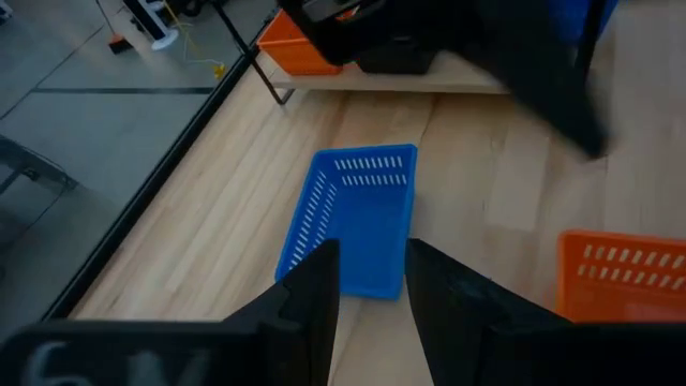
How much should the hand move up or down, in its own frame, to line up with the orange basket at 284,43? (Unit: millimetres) It's 88 millimetres up in the gripper's frame.
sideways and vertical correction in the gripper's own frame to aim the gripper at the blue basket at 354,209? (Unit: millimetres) Shift 1 millimetre left and 93 millimetres down.
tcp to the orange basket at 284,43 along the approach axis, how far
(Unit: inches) Looks like 15.2 inches.
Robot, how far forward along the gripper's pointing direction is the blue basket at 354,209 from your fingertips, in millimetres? Approximately 268 millimetres.
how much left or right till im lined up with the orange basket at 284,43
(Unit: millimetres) I'd say 90 millimetres left.
